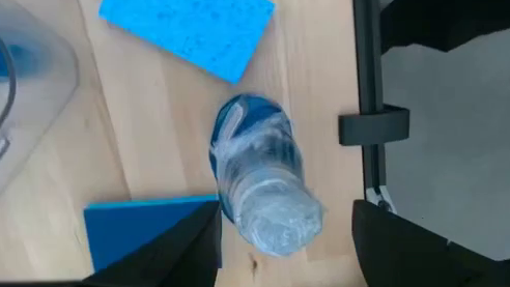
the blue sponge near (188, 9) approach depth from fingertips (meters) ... 0.15
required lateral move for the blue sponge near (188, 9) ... left
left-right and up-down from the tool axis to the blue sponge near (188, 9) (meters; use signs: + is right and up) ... -0.06, 0.07
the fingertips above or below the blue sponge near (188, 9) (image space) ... below
